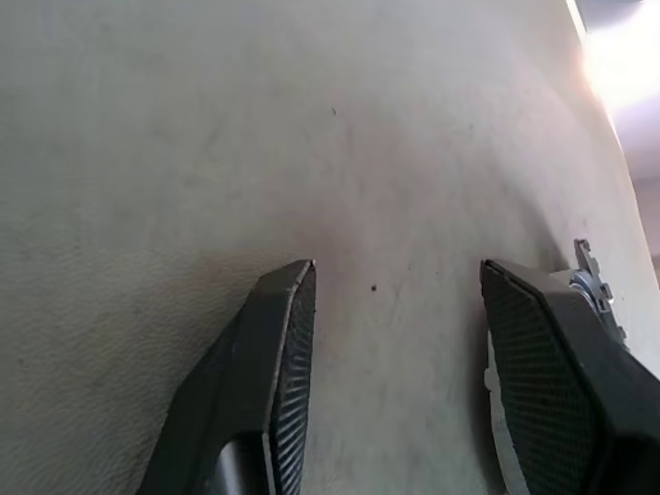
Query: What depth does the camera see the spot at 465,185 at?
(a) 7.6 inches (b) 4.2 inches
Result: a
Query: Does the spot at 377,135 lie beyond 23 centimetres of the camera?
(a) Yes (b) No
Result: b
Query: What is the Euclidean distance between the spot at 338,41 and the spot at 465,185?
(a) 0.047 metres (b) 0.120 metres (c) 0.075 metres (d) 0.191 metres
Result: c
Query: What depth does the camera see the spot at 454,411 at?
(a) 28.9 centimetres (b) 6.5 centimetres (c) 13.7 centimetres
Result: c
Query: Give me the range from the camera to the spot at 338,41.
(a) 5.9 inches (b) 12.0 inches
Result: a
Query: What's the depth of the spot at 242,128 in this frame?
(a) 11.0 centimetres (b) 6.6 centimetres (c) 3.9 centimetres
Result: a
